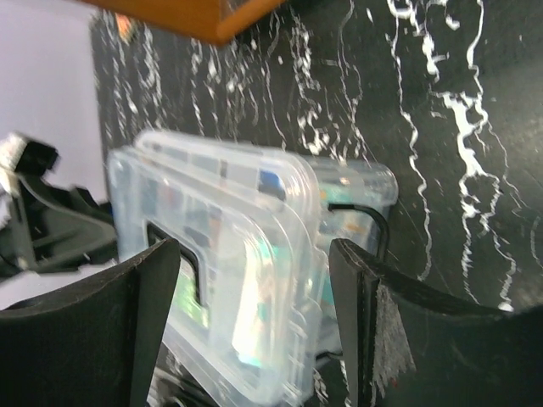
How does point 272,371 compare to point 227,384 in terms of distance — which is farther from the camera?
point 227,384

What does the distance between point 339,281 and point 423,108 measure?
0.180m

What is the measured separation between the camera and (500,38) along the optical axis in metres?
0.214

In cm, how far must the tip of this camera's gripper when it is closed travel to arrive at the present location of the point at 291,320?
6.9

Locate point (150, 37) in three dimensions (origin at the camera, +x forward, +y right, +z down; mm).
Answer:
(537, -197, -274)

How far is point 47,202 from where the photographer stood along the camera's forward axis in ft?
1.058

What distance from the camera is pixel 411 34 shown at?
252 mm

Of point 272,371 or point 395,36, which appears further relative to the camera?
point 395,36

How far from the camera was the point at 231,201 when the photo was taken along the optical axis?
0.213 m

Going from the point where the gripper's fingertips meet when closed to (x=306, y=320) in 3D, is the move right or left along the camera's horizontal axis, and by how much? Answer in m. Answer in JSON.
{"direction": "right", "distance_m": 0.028}

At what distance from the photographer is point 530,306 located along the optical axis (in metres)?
0.211

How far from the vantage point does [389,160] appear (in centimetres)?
27.1

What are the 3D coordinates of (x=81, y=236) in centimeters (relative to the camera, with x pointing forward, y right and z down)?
(31.9, -18.4, 2.8)

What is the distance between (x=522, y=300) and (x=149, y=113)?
1.796 feet

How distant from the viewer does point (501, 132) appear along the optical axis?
0.710 feet

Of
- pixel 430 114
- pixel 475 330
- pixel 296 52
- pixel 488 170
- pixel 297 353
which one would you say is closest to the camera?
pixel 475 330

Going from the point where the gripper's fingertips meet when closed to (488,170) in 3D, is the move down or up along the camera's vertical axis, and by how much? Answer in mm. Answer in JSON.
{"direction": "up", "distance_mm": 41}

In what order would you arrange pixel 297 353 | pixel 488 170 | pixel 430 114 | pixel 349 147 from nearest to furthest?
pixel 297 353
pixel 488 170
pixel 430 114
pixel 349 147

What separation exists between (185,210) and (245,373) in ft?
0.395

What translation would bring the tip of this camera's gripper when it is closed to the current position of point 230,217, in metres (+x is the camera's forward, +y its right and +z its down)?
(0.064, -0.019, -0.010)

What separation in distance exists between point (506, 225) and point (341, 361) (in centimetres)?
18.9

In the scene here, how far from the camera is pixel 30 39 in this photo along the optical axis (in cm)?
67.2

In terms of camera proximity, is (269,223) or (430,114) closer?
(269,223)

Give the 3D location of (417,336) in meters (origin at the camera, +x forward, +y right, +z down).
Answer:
(0.066, 0.029, 0.026)

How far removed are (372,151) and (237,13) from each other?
8.41 inches

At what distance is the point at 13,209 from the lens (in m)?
0.324

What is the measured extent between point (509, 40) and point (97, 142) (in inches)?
29.57
